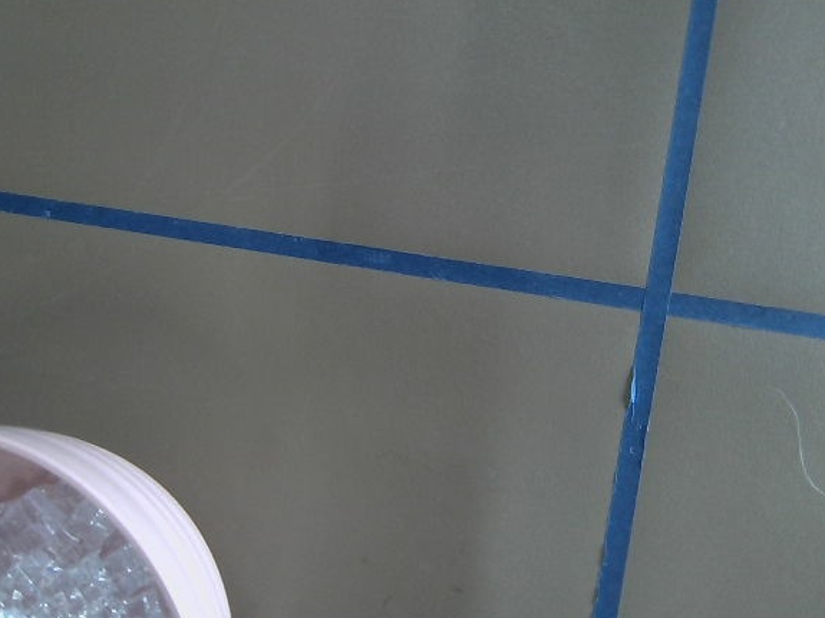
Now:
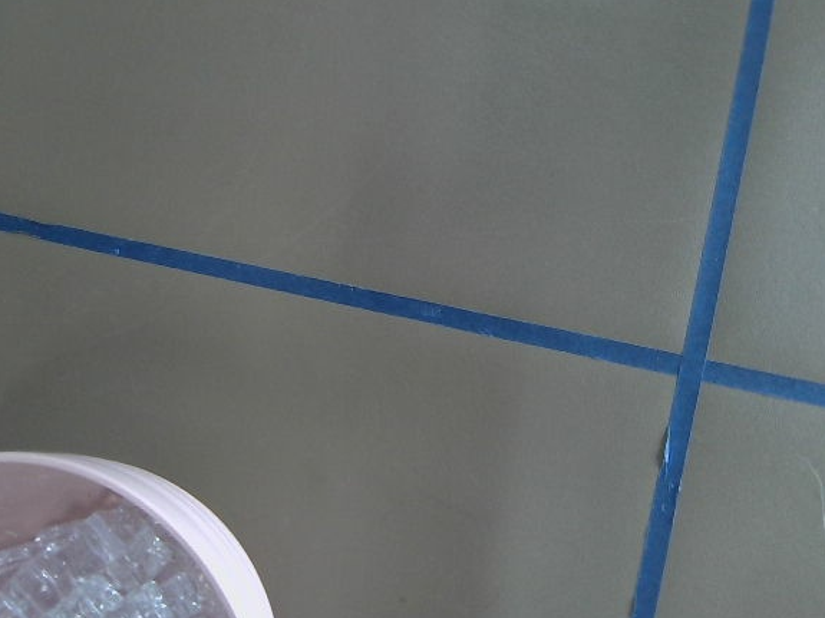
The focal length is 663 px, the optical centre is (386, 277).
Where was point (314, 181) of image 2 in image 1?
[250, 126]
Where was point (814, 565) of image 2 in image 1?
[791, 501]
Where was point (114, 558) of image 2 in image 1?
[54, 533]
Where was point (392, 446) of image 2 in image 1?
[346, 402]
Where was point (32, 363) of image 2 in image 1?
out of view
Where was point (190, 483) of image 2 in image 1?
[138, 453]
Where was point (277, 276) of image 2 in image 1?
[216, 229]
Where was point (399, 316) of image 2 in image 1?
[346, 264]
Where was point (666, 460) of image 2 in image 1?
[632, 400]
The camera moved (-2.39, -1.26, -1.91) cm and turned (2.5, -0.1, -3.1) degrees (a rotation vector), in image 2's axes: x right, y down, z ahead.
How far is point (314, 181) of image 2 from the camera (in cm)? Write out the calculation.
Same point in image 1: (250, 126)
Lens distortion: small
Without the rotation = (250, 126) rotated by (-2.5, 0.1, 3.1) degrees = (260, 149)
Parallax in x = 260 - 314 = -54 px
Pixels from centre = 260 - 386 = -126 px
Depth = (focal length × move right - pixels from centre × move ahead) / parallax = (663 × (-2.39) - (-126) × (-1.91)) / (-54) = (-1584.57 - 240.66) / (-54) = -1825.23 / (-54) = 33.8 cm
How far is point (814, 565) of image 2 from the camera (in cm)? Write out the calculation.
Same point in image 1: (791, 501)
Lens distortion: small
Without the rotation = (791, 501) rotated by (-2.5, 0.1, 3.1) degrees = (786, 556)
Parallax in x = 786 - 814 = -28 px
Pixels from centre = 786 - 386 = 400 px
Depth = (focal length × move right - pixels from centre × move ahead) / parallax = (663 × (-2.39) - 400 × (-1.91)) / (-28) = (-1584.57 - (-764)) / (-28) = -820.57 / (-28) = 29.3 cm
